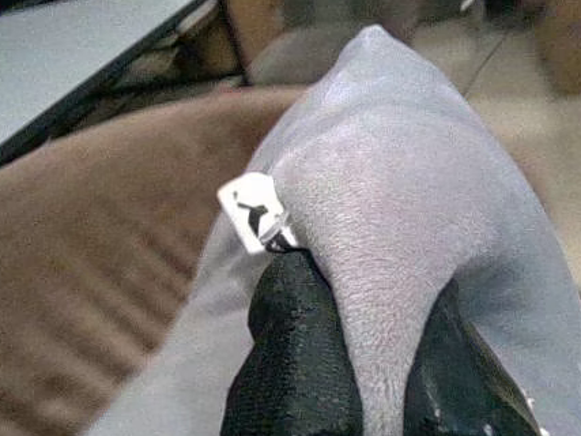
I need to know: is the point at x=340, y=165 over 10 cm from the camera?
No
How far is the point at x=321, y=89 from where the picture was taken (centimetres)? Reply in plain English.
Estimated at 14.9 cm.
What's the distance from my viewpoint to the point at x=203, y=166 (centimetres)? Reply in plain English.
It's 56.7 cm away.
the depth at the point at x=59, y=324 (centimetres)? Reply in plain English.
The depth is 42.8 cm.
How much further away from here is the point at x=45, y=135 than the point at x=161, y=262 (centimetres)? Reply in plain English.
The point at x=45, y=135 is farther by 16.0 cm.
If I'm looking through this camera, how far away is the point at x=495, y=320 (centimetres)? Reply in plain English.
It's 10.0 cm away.
